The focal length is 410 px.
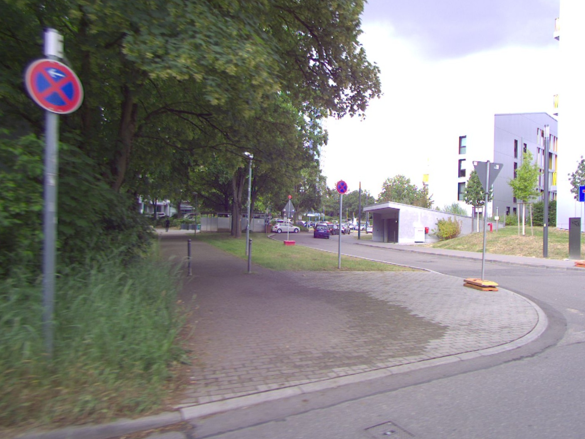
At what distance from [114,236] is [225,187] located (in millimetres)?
45222

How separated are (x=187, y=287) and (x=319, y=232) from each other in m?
34.0

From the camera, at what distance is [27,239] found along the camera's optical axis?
189 inches

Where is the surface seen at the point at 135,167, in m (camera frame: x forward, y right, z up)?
(11.13, -4.11, 1.30)

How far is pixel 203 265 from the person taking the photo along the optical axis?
40.9 ft

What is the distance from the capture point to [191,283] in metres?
9.15

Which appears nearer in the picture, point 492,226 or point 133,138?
point 133,138

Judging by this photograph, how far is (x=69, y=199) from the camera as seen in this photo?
268 inches

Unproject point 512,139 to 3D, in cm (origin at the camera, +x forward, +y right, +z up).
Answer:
(5117, 2878, 1004)

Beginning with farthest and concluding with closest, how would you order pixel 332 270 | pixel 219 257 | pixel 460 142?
1. pixel 460 142
2. pixel 219 257
3. pixel 332 270

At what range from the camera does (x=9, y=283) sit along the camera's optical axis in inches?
183

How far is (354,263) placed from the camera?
13.4 metres

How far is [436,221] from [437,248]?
10.5 m

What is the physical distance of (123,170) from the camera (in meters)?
9.34

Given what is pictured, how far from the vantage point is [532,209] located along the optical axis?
29.0 meters

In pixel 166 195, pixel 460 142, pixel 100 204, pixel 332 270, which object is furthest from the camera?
pixel 460 142

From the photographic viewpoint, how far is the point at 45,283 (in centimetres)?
537

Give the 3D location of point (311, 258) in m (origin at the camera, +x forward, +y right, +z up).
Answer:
(15.61, 0.74, -1.44)

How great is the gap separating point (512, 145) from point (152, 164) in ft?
171

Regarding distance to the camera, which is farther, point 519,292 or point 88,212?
point 519,292

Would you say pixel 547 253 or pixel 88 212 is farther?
pixel 547 253

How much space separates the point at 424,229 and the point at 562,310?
86.6 ft

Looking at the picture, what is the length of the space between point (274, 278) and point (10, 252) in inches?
235
